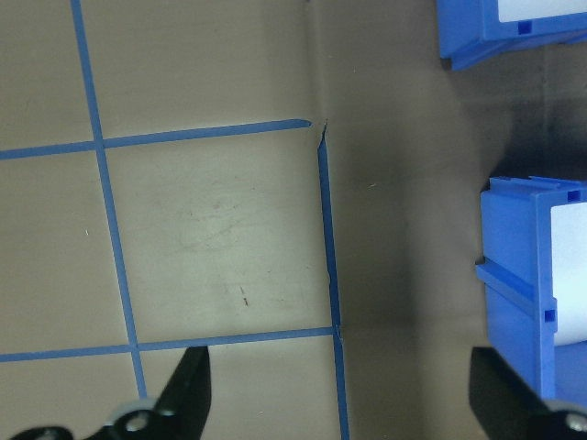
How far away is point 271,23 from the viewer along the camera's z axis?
434 millimetres

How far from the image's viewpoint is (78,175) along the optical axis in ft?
1.53

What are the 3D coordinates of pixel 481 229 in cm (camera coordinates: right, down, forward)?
(20.2, 1.0, 46.5)

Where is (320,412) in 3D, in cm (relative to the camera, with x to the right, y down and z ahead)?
(2.8, 23.2, 51.0)

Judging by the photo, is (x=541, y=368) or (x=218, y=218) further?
(x=218, y=218)

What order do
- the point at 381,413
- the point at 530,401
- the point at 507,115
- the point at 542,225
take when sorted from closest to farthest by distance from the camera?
the point at 530,401
the point at 542,225
the point at 507,115
the point at 381,413

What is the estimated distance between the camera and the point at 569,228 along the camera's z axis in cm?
45.6

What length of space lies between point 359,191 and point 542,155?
0.20 metres

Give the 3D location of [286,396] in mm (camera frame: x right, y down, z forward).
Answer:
(-13, 211, 507)

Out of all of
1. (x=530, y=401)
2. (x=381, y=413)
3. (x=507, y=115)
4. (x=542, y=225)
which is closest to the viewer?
(x=530, y=401)

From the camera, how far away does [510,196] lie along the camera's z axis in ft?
1.28

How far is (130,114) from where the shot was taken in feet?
1.49

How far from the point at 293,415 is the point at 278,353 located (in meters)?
0.08

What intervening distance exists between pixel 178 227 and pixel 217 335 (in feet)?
0.44

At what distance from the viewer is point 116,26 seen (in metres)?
0.44

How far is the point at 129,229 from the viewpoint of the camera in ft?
1.56

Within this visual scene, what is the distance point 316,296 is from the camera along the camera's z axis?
19.05 inches

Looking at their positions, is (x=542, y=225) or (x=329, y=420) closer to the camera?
(x=542, y=225)

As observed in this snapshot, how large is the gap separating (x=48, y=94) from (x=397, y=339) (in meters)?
0.47

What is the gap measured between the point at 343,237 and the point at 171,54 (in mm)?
266

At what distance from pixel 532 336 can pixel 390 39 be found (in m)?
0.31

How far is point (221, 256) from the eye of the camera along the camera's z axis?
479mm
